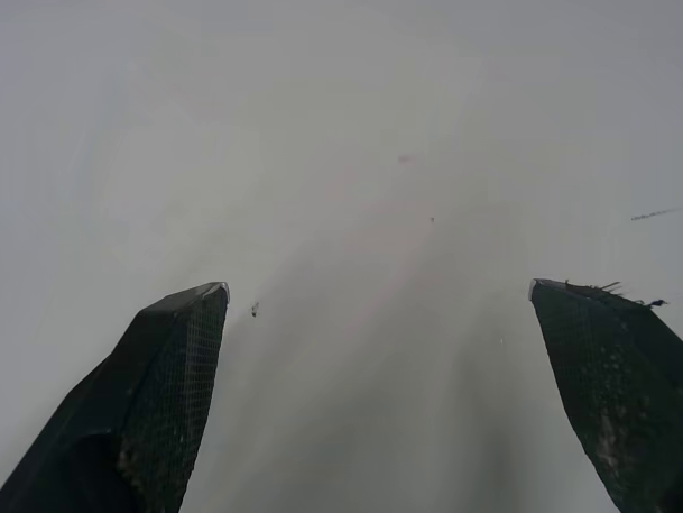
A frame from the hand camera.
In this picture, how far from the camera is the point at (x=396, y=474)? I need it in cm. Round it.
12 cm

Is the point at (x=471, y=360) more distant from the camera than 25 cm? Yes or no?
no

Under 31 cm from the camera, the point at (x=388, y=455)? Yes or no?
yes

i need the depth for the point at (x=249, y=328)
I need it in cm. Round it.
14 cm

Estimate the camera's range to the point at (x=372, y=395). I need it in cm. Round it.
13 cm

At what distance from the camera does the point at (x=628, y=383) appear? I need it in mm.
68 mm

